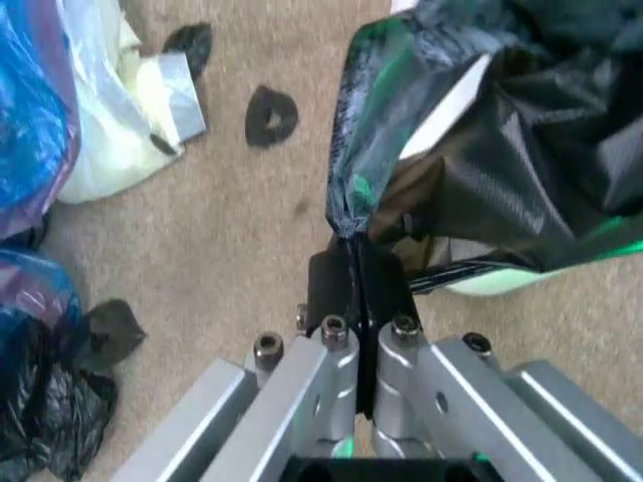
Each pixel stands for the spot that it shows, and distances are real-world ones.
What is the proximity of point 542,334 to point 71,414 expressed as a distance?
0.435m

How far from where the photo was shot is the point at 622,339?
0.323 meters

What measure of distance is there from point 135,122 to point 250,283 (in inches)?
6.50

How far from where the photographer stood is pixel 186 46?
0.396 meters

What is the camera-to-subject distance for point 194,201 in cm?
35.3

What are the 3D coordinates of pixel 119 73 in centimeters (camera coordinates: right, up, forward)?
(-19.6, 12.4, 31.5)

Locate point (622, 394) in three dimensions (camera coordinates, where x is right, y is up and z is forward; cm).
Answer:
(29.2, -10.9, 31.1)

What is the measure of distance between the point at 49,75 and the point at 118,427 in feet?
0.769

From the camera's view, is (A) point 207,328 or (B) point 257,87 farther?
(B) point 257,87

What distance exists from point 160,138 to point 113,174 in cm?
5.4

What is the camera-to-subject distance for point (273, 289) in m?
0.330

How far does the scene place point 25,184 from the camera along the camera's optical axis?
262 millimetres

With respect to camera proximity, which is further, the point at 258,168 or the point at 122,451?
the point at 258,168

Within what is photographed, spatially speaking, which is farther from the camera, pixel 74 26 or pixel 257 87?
pixel 257 87

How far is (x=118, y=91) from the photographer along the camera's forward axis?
0.302m

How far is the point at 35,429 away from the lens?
0.258 metres

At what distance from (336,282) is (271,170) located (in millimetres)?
268

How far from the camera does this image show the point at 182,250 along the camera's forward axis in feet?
1.111

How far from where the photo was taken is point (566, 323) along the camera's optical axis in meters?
0.327

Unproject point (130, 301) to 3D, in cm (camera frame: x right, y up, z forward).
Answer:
(-19.0, -4.4, 32.5)

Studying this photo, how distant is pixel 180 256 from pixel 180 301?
0.118ft
